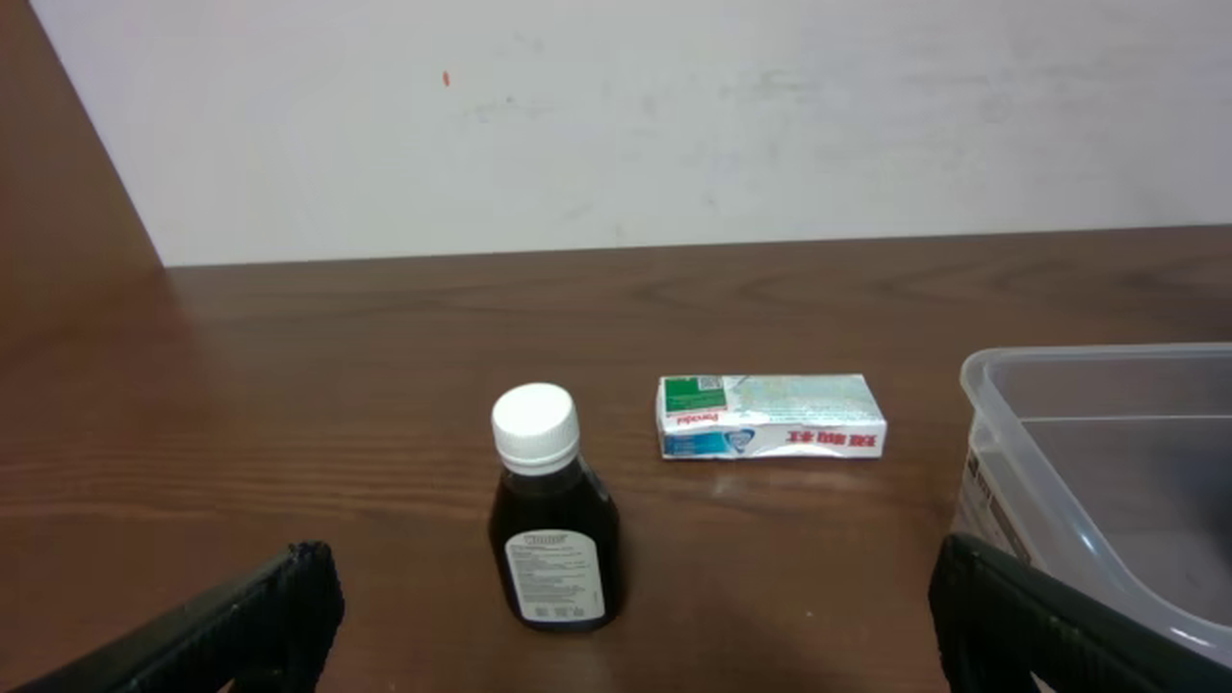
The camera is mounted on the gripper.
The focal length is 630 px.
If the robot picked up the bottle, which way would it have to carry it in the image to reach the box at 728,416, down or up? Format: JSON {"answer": "up"}
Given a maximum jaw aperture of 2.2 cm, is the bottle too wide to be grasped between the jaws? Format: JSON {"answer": true}
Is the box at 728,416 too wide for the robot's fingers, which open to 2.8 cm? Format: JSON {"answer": true}
